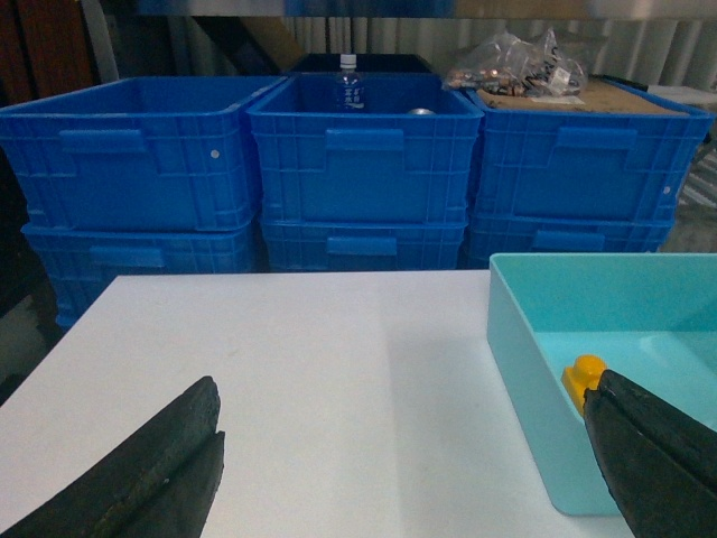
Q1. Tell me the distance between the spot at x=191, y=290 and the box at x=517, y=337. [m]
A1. 0.421

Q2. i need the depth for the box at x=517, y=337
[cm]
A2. 39.5

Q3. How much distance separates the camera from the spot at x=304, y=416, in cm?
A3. 41.4

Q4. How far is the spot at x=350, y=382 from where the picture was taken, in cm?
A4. 45.2

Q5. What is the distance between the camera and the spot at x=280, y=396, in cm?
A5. 43.6

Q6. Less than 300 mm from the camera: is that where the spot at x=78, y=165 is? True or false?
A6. false

